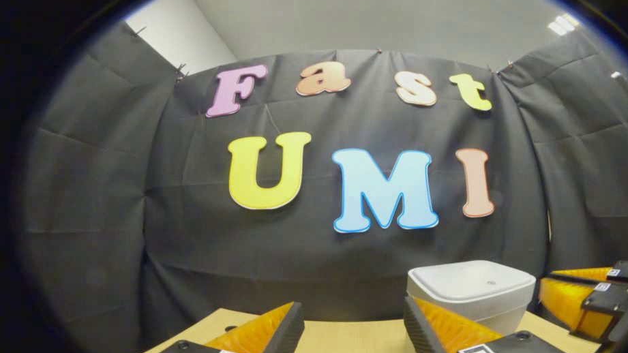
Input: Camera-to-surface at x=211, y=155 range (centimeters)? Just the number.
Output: 96.8
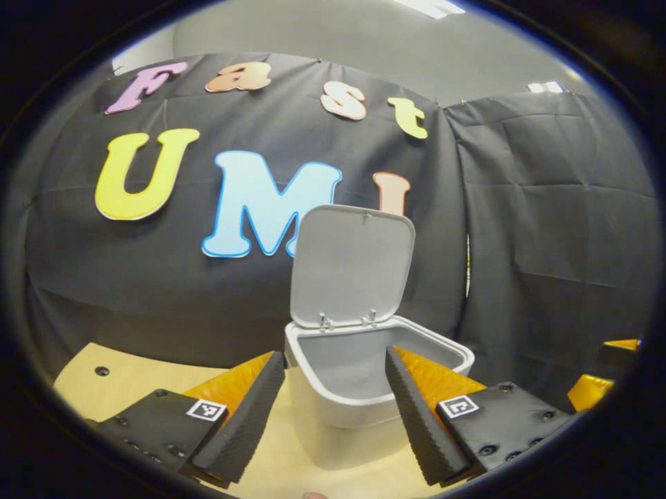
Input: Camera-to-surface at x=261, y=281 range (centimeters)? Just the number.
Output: 60.2
